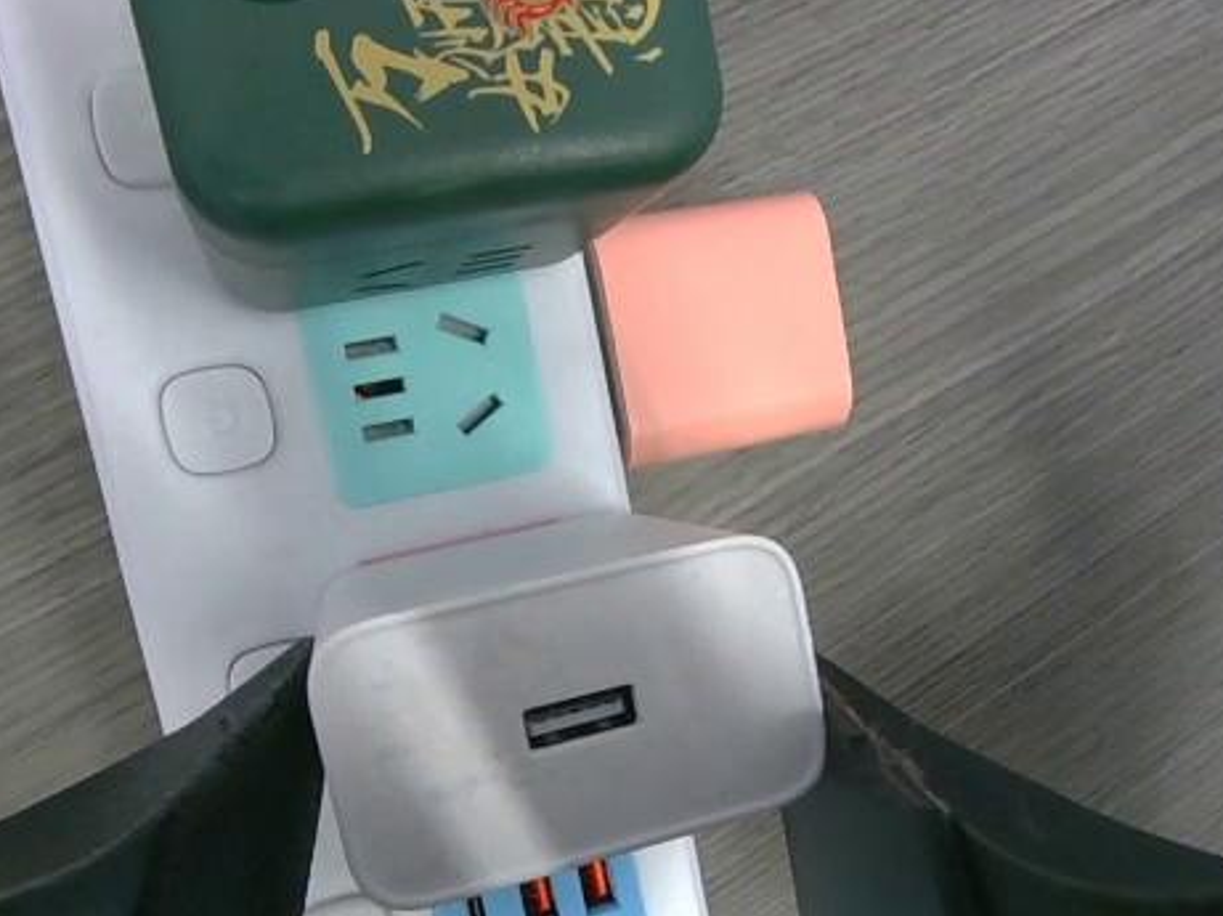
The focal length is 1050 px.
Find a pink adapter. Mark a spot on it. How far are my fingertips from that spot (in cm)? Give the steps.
Where the fingertips would meet: at (562, 670), depth ≈ 14.9 cm
Pink adapter: at (722, 325), depth ≈ 17.1 cm
Forward = object depth - fingertip depth = 17.1 - 14.9 = 2.2 cm
Right of the fingertips ≈ 2.6 cm
Down from the fingertips ≈ -5.4 cm
Distance = √(forward² + right² + down²) = √(2.2² + 2.6² + (-5.4)²) = 6.4 cm
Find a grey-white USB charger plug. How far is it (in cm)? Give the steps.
Location: (571, 723)
Edges: (324, 753), (809, 638)
Span in the image = √((809 - 324)² + (753 - 638)²) = 498 px
Actual span ≈ 5.3 cm
Depth = focal length · actual span / span in the image = 1050 · 5.3 / 498 = 11.2 cm
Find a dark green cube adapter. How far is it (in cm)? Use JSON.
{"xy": [425, 59], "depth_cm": 9.8}
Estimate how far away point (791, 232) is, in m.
0.17
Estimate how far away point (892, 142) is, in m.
0.21
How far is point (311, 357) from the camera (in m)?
0.15
